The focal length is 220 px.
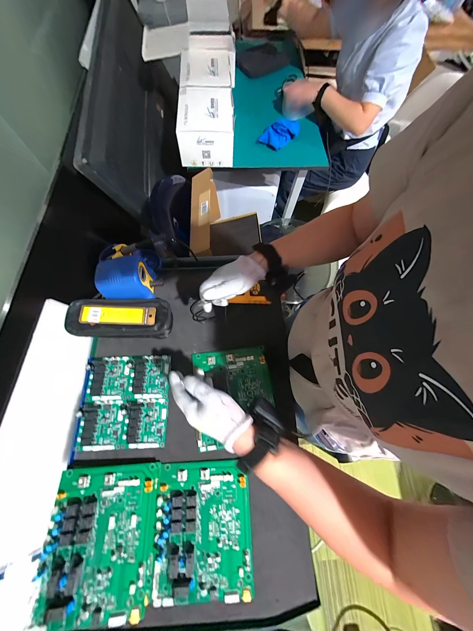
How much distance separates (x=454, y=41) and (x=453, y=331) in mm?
2214

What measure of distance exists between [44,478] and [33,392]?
270 millimetres

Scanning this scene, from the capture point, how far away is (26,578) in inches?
22.50

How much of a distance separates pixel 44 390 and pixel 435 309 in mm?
1061

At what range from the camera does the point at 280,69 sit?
106.9cm

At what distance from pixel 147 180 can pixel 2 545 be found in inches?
47.38

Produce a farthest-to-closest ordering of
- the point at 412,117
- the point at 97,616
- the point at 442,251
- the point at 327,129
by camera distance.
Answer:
the point at 412,117
the point at 327,129
the point at 97,616
the point at 442,251

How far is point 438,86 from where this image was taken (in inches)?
42.95

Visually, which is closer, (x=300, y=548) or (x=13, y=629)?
(x=300, y=548)

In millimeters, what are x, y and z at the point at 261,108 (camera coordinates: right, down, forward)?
(110, -924, 972)

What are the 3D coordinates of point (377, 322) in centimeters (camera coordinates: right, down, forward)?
(14.1, 0.7, 21.8)

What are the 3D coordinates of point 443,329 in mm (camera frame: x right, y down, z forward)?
(166, 11, 175)

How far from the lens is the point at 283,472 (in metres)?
0.273

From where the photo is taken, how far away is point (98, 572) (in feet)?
1.160

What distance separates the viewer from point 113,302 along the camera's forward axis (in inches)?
20.34

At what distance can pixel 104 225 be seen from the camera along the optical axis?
108.1 centimetres

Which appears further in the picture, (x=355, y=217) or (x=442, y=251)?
(x=355, y=217)

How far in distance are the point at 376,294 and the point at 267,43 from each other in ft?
5.012

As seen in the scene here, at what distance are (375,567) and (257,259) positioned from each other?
0.403 meters

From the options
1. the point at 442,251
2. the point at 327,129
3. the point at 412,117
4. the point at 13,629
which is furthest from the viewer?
the point at 412,117

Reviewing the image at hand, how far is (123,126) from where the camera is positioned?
1030mm

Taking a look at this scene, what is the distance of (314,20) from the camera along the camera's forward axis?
916 millimetres

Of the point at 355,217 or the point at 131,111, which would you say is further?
the point at 131,111
